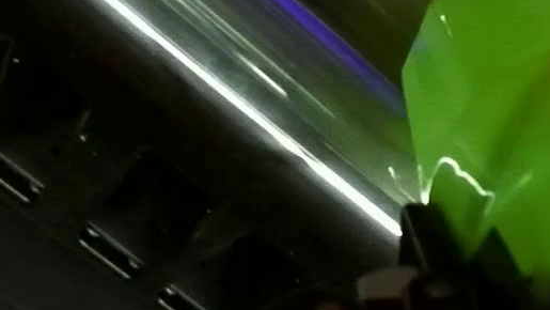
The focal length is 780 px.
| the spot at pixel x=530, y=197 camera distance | 13.6 centimeters |
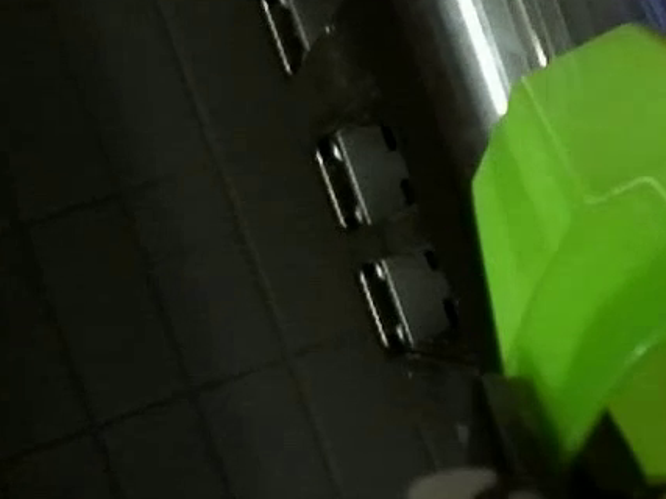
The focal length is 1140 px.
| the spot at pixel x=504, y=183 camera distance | 19.9 centimeters |
